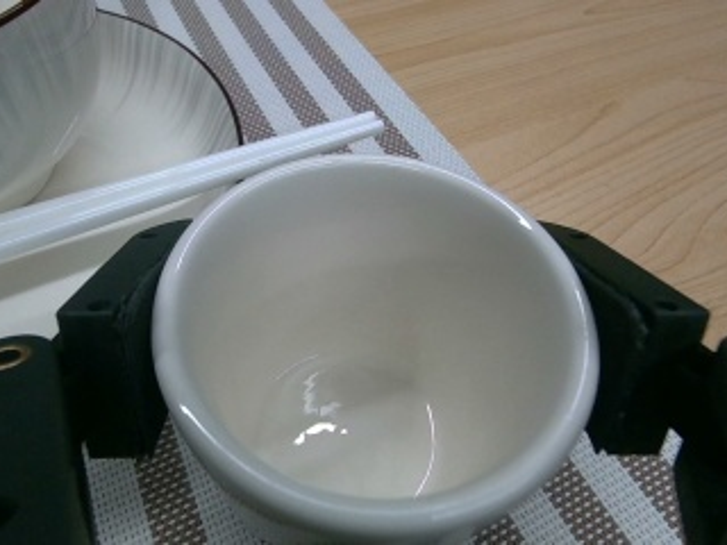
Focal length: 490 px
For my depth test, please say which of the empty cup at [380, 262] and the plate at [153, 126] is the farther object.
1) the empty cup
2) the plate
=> 2) the plate
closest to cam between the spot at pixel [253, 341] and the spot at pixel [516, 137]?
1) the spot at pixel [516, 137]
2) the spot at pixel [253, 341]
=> 2) the spot at pixel [253, 341]
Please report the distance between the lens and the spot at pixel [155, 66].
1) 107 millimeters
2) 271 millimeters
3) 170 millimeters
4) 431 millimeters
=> 3) 170 millimeters
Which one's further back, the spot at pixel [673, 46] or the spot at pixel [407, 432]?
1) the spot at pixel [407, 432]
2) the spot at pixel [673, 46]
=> 2) the spot at pixel [673, 46]
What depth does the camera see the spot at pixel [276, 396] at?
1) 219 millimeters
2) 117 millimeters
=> 2) 117 millimeters
